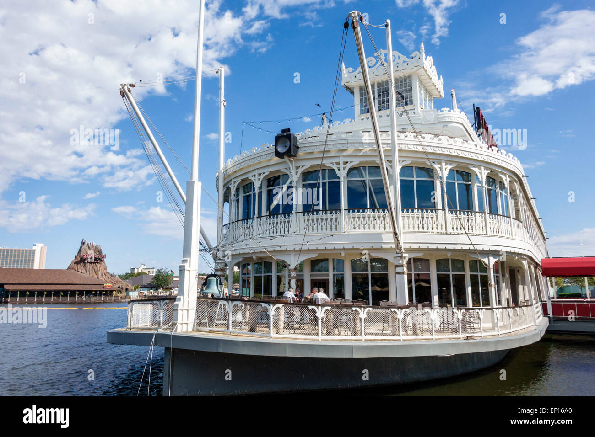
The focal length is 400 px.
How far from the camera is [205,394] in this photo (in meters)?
10.8

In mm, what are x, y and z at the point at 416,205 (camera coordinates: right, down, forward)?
(5026, -571, 16797)

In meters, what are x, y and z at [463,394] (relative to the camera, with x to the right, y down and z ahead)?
(4.89, 5.19, 11.67)

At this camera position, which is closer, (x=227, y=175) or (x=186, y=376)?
(x=186, y=376)

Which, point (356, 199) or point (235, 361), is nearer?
point (235, 361)

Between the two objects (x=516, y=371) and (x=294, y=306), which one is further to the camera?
(x=516, y=371)

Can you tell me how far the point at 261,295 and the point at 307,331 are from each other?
349 inches

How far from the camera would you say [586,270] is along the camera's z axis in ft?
79.5

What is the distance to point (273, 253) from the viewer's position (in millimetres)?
17078

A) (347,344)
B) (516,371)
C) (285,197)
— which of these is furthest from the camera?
(285,197)

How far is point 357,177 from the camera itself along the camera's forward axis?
56.2 ft

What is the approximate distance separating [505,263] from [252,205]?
505 inches

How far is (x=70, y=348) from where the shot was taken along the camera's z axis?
2375cm

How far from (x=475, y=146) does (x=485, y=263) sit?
516 cm

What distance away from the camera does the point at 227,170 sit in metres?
20.4

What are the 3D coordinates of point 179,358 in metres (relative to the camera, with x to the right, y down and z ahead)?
(-3.21, 3.82, 10.80)

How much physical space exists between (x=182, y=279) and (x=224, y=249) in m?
8.31

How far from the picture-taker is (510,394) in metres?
11.8

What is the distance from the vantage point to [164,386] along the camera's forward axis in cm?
1074

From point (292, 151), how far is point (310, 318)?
844cm

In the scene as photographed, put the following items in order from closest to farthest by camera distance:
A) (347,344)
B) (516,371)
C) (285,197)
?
1. (347,344)
2. (516,371)
3. (285,197)

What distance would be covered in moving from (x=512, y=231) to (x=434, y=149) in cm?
567

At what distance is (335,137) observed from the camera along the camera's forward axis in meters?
16.8
